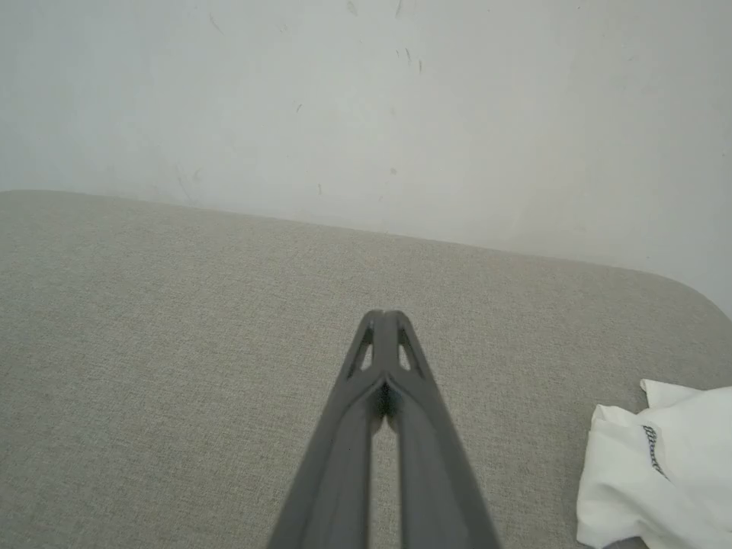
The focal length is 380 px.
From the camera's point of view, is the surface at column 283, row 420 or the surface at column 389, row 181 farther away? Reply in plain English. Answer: Of the surface at column 389, row 181 and the surface at column 283, row 420, the more remote from the camera is the surface at column 389, row 181.
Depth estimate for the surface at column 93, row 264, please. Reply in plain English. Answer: The surface at column 93, row 264 is at a depth of 38.8 cm.
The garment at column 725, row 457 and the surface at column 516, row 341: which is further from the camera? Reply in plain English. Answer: Between the garment at column 725, row 457 and the surface at column 516, row 341, the object deeper in the scene is the surface at column 516, row 341.
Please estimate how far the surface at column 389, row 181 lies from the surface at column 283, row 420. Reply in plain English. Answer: The distance from the surface at column 389, row 181 to the surface at column 283, row 420 is 44.6 cm.
